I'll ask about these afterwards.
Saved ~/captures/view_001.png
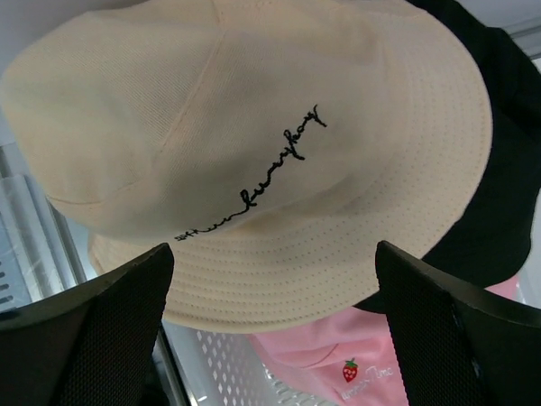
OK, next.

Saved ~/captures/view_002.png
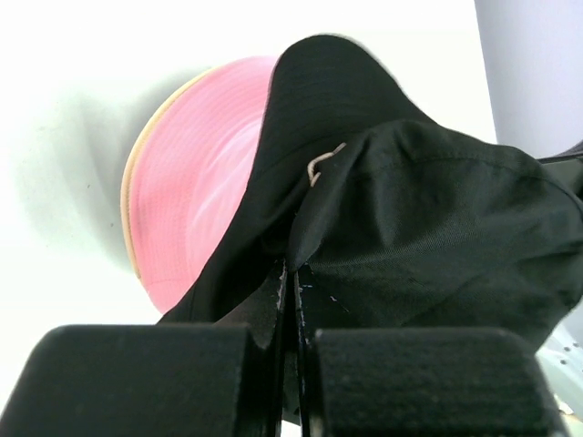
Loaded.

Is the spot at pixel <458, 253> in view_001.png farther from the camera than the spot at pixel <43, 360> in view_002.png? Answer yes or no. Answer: yes
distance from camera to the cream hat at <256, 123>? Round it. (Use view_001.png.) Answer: ~13 centimetres
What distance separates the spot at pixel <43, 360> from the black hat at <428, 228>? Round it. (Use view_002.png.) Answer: ~15 centimetres
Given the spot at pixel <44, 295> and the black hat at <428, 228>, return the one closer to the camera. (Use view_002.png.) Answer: the black hat at <428, 228>
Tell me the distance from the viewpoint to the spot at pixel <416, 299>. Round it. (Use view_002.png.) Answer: ~17 centimetres
